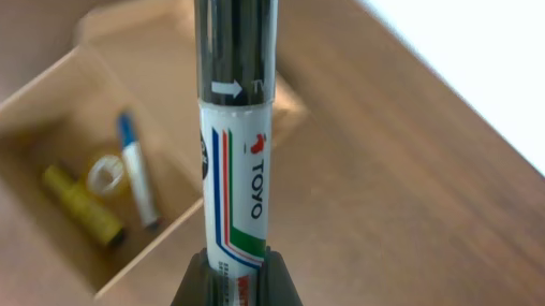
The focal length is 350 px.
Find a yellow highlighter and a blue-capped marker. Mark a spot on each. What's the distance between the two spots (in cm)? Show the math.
Yellow highlighter: at (86, 210), depth ~ 39.2 cm
Blue-capped marker: at (150, 217), depth ~ 40.9 cm
Difference across the image ~ 7.0 cm
Depth difference = 40.9 - 39.2 = 1.7 cm
Straight-line distance = sqrt(difference across the image**2 + depth difference**2) = sqrt(7.0**2 + 1.7**2) = 7.2 cm
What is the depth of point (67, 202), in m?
0.39
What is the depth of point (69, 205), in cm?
39.2
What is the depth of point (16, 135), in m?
0.38
